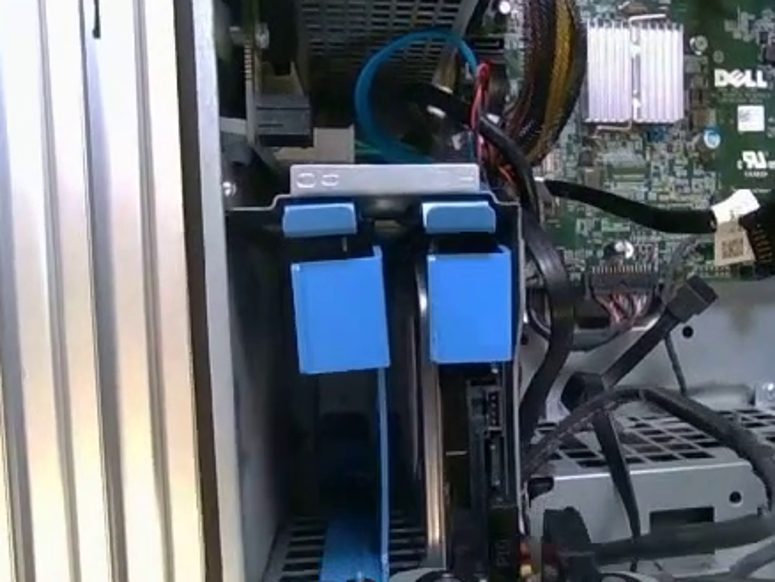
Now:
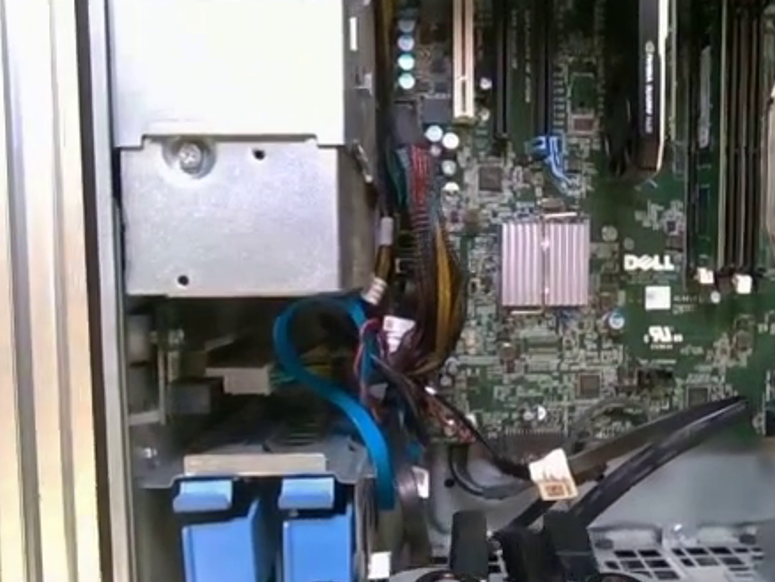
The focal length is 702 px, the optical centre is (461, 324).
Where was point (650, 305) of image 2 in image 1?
[743, 126]
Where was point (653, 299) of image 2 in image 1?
[746, 120]
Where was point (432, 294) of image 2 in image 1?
[548, 49]
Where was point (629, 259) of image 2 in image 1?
[719, 74]
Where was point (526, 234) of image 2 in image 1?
[614, 37]
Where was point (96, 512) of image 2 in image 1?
[182, 218]
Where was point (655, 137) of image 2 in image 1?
out of view
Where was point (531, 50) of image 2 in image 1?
out of view
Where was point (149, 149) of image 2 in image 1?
out of view
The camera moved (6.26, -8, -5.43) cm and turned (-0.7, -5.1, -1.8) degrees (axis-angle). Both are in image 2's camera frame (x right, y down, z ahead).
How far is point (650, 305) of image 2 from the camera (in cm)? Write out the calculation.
Same point in image 1: (743, 126)
Lens distortion: small
With the camera's turn undone = (743, 126) rotated by (0.7, 5.1, 1.8) degrees = (826, 119)
Shift in y = 119 - 305 = -186 px
Pixels from centre = 119 - 324 = -205 px
Depth = (focal length · move down - pixels from centre · move ahead) / shift = (702 · (-8) - (-205) · (-5.43)) / (-186) = (-5616 - 1113.15) / (-186) = -6729.15 / (-186) = 36.2 cm
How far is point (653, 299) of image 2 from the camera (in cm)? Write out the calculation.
Same point in image 1: (746, 120)
Lens distortion: small
With the camera's turn undone = (746, 120) rotated by (0.7, 5.1, 1.8) degrees = (830, 112)
Shift in y = 112 - 299 = -187 px
Pixels from centre = 112 - 324 = -212 px
Depth = (focal length · move down - pixels from centre · move ahead) / shift = (702 · (-8) - (-212) · (-5.43)) / (-187) = (-5616 - 1151.16) / (-187) = -6767.16 / (-187) = 36.2 cm
